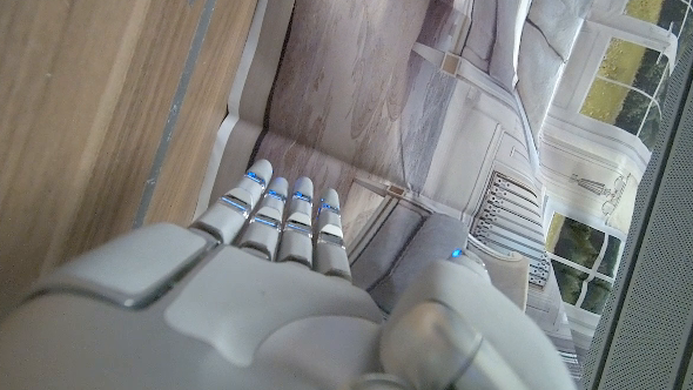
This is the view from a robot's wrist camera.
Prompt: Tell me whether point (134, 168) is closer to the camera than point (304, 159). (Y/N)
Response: Y

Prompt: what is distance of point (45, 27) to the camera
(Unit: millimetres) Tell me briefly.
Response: Close to 106 mm.

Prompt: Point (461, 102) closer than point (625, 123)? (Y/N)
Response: Y

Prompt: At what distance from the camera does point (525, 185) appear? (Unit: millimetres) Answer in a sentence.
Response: It's roughly 432 mm from the lens.

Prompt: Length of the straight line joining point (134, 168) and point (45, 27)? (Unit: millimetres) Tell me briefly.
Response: 109 mm or so.

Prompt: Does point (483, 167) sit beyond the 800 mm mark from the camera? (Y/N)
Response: N

